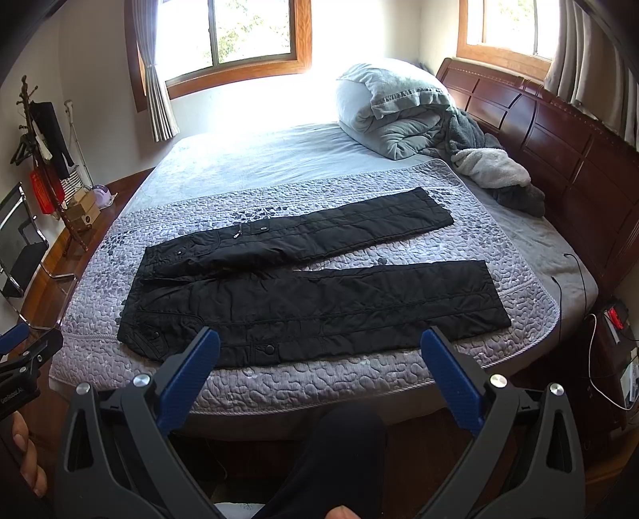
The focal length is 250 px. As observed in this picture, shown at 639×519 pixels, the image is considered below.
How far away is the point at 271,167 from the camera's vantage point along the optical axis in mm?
1047

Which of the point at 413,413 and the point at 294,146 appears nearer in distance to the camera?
the point at 413,413

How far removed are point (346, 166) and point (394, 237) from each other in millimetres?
502

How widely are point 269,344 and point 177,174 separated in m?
1.08

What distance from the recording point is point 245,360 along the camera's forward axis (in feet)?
1.41

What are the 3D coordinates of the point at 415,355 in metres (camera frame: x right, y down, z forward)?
(0.189, 0.187, 0.438)

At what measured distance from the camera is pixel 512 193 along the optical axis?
2.435 ft

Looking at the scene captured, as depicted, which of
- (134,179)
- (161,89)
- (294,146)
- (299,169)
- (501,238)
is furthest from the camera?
(134,179)

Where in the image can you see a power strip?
[615,319]

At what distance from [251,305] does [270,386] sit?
183 mm

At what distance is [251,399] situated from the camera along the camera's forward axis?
1.283 ft

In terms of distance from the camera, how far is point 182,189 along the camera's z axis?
95.6cm

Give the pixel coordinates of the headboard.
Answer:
(559,132)

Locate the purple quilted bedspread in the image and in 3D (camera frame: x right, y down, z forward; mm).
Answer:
(499, 248), at (555, -43, 614)

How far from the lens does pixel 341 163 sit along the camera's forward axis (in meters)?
1.03

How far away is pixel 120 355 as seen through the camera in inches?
16.03

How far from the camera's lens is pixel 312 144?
1210mm

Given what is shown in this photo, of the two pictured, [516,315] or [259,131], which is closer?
[516,315]

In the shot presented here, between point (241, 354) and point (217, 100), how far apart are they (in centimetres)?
219.3

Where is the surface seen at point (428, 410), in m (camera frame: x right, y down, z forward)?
(0.267, 0.371, 0.486)
